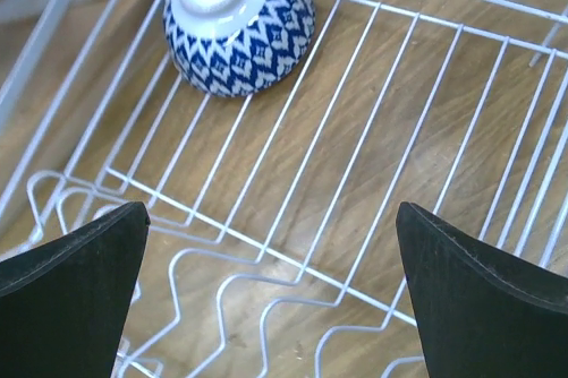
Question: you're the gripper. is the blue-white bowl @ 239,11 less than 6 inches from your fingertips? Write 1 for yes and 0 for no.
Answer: 0

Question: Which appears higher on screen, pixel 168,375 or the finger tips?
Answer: the finger tips

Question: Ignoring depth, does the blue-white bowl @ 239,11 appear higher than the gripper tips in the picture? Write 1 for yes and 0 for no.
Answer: 1

